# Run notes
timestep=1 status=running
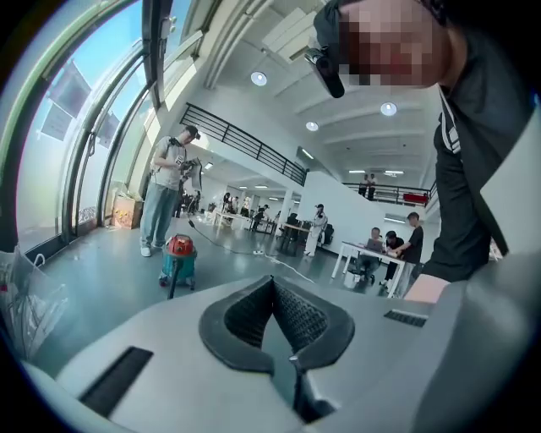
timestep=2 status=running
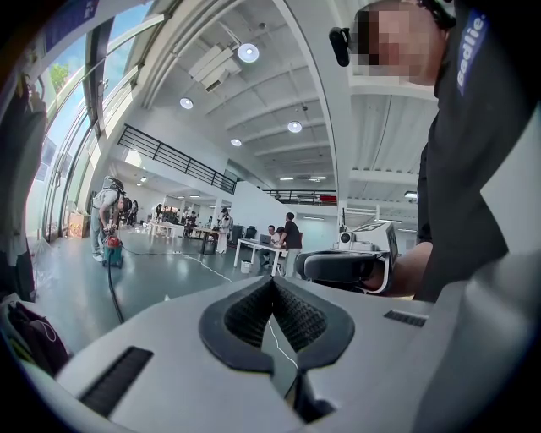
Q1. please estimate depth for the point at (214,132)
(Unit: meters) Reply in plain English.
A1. The camera sees the point at (214,132) at a depth of 6.01 m.

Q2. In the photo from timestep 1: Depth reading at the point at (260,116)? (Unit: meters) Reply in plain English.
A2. The camera is separated from the point at (260,116) by 4.76 m.

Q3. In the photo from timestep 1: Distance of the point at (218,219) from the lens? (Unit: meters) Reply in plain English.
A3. As far as I can tell, the point at (218,219) is 5.37 m from the camera.

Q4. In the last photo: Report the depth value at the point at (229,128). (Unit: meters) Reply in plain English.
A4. From where the picture was taken, the point at (229,128) is about 6.49 m away.

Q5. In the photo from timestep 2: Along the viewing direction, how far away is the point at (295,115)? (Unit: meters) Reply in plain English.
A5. Relative to the camera, the point at (295,115) sits at a depth of 4.98 m.

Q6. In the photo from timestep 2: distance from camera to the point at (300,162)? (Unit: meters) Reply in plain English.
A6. The point at (300,162) sits 8.49 m from the camera.

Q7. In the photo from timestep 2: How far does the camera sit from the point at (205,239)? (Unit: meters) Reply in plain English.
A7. The distance between the lens and the point at (205,239) is 3.92 m.

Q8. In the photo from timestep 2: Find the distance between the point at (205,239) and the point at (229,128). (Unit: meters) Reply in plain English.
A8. In the real scene, the point at (205,239) and the point at (229,128) are separated by 6.39 m, point to point.

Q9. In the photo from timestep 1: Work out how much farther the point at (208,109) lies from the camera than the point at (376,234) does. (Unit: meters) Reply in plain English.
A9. The range offset of the point at (208,109) beyond the point at (376,234) is 1.11 m.

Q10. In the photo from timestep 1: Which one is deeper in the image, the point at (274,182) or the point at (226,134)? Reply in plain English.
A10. Of the point at (226,134) and the point at (274,182), the camera is farther from the point at (274,182).

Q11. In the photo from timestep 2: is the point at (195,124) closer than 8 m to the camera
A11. Yes

